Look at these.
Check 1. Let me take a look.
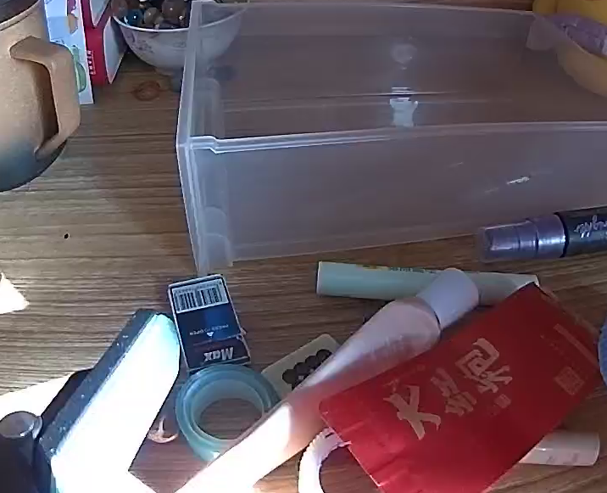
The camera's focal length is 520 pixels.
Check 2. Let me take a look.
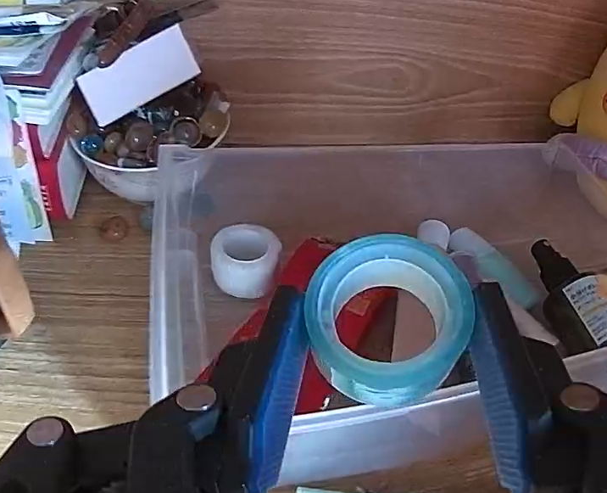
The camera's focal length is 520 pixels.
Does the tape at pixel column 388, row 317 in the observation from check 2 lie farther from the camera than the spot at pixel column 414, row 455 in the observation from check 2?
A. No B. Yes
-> B. Yes
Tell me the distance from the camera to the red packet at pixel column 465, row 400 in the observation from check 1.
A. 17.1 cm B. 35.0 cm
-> A. 17.1 cm
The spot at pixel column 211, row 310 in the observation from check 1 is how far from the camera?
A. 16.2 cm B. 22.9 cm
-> B. 22.9 cm
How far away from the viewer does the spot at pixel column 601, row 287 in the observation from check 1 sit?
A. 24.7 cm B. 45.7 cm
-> A. 24.7 cm
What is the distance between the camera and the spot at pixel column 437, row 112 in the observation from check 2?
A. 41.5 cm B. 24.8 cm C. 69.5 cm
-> A. 41.5 cm
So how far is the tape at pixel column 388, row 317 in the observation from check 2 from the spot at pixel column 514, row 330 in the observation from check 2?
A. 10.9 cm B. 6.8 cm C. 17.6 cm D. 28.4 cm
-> C. 17.6 cm
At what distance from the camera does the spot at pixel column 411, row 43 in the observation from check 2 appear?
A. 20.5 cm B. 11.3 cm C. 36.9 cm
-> C. 36.9 cm
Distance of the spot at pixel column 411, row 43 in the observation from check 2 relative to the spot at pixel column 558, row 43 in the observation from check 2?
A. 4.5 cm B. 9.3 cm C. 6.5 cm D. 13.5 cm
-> D. 13.5 cm
